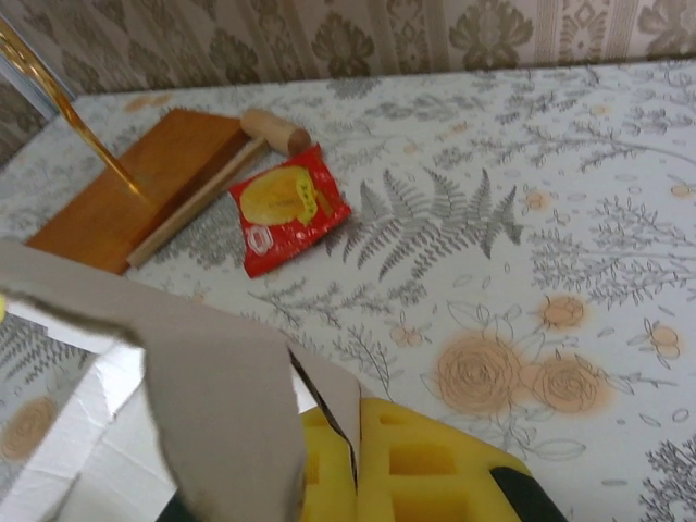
If the image were rotated by four quarter turns, would the round-headed wooden stick at pixel (204, 198) sit on the left or right?

Left

To move the flat brown wooden board at pixel (141, 185) toward the middle of the image, do I slide it left or right?

Right

